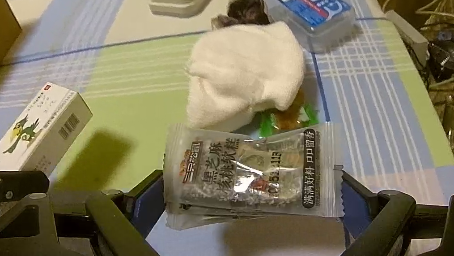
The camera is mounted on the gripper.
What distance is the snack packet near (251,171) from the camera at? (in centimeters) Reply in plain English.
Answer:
The snack packet near (251,171) has a depth from the camera of 13.1 centimeters.
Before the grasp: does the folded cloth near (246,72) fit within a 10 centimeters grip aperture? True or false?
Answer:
True
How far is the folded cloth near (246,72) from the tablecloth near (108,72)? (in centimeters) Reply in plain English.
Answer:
A string stretched from the folded cloth near (246,72) to the tablecloth near (108,72) would measure 16.5 centimeters.
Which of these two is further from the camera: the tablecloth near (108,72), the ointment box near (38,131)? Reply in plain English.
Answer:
Of the tablecloth near (108,72) and the ointment box near (38,131), the one farther from the camera is the tablecloth.
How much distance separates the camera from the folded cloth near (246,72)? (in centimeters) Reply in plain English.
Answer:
The folded cloth near (246,72) lies at roughly 23.6 centimeters from the camera.
